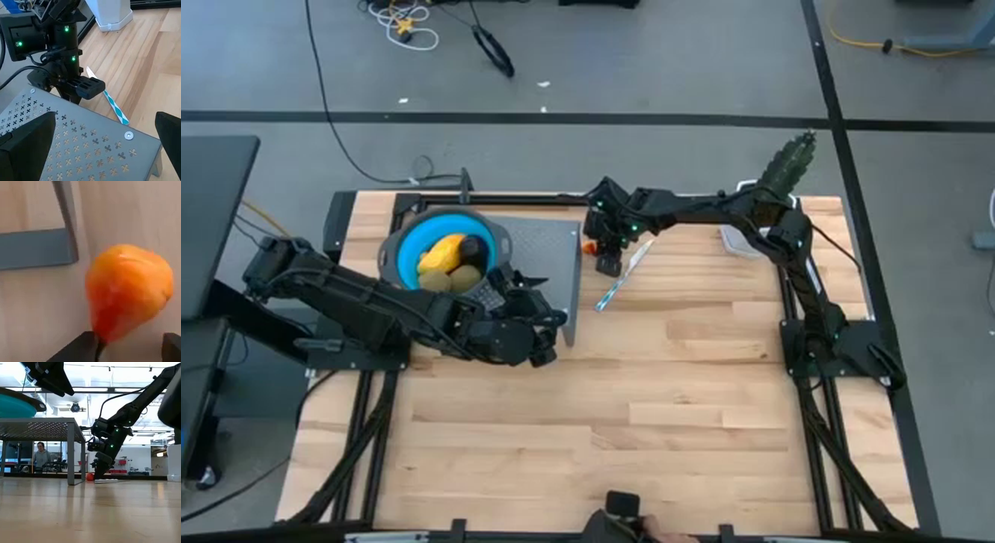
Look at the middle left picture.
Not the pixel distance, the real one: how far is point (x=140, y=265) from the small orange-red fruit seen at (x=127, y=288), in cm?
It comes to 0.9 cm.

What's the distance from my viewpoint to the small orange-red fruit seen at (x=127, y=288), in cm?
9.4 cm.

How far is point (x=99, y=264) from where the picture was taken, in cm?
It's 9.9 cm away.

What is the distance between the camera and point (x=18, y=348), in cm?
Roughly 11.0 cm from the viewpoint.

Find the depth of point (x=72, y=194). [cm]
Its depth is about 12.2 cm.

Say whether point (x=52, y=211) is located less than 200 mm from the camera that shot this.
yep

